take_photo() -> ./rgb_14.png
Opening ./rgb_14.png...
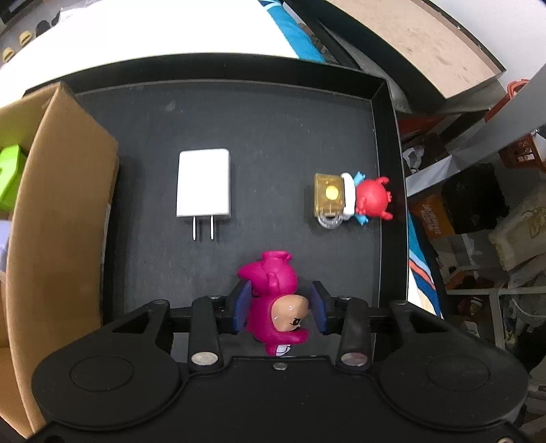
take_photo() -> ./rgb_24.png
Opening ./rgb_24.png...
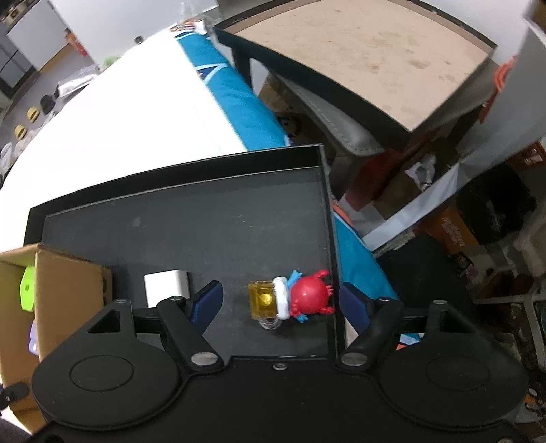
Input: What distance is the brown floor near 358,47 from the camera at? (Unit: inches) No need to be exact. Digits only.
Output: 12
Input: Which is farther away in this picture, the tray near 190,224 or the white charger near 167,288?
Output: tray
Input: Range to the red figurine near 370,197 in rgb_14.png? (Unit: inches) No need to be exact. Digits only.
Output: 7
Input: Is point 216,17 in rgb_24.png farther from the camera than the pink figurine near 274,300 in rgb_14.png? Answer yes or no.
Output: Yes.
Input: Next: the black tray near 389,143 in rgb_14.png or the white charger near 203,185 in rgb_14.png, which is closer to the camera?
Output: white charger
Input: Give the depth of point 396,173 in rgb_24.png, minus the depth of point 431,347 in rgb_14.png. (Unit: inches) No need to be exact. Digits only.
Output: 18
